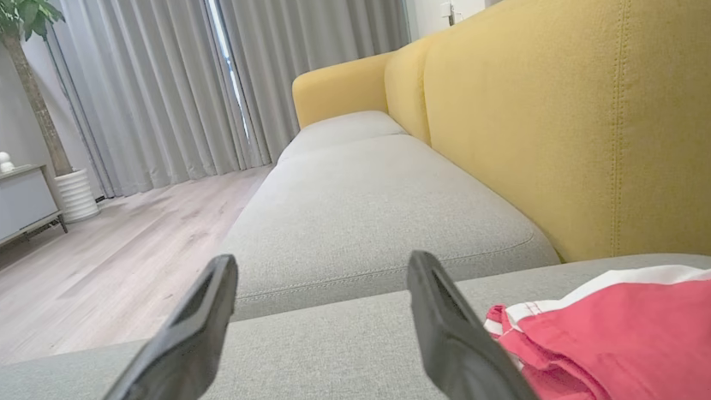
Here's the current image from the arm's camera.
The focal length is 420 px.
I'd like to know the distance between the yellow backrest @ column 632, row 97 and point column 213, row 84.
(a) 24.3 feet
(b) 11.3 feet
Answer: b
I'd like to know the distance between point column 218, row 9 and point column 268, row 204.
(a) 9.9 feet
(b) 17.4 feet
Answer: a
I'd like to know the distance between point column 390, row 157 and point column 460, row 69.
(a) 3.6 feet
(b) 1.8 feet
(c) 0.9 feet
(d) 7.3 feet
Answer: c
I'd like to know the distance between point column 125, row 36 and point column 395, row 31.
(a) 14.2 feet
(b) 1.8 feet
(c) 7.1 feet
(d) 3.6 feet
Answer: c
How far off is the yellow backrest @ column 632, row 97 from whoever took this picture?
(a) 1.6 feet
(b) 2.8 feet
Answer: a
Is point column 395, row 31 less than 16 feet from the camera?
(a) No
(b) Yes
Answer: b
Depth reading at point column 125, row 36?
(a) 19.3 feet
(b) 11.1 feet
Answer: b
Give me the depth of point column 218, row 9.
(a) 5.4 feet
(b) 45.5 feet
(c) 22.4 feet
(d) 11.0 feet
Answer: d
